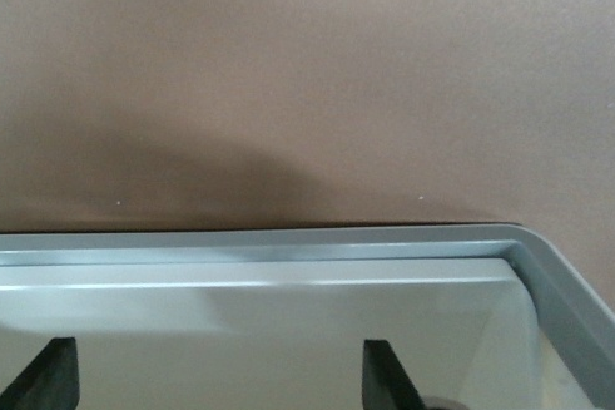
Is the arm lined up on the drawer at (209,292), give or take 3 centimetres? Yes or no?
Yes
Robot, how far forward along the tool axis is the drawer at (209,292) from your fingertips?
24 millimetres
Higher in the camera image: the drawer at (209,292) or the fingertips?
The drawer at (209,292)
